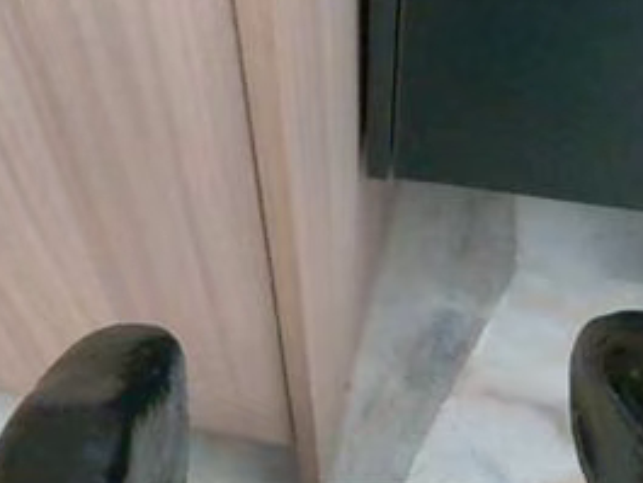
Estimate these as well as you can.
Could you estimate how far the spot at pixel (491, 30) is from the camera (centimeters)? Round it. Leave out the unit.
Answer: 58
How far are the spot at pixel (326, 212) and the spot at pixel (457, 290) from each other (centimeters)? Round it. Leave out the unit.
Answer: 37
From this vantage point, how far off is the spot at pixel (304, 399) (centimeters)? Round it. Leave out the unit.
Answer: 64
